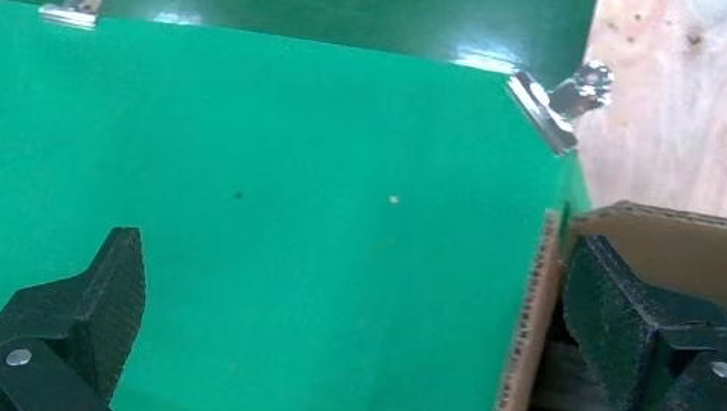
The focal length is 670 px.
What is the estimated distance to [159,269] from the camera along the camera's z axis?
59.5 centimetres

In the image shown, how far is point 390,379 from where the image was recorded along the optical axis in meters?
0.515

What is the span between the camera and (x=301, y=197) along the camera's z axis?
0.567 m

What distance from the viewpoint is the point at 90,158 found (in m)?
0.643

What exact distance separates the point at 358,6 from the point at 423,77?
0.322 ft

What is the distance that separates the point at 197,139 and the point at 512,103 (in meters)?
0.282

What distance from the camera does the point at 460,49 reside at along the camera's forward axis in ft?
1.847

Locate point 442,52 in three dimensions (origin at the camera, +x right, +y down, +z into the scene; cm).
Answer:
(6.5, -12.8, 56.6)

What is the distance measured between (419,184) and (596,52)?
6.65 inches

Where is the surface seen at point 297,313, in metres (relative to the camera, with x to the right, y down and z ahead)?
(-0.056, 0.090, 0.547)

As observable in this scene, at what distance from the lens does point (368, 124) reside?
56.4 centimetres

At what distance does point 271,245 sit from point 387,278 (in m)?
0.106

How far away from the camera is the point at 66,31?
68.5 centimetres

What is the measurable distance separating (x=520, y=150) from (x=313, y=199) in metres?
0.172

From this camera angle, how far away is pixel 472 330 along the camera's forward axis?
19.90 inches

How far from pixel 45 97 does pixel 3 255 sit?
17.0 centimetres

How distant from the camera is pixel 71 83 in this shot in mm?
669

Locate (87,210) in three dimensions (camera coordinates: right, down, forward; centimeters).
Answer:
(-27.0, 0.5, 63.3)
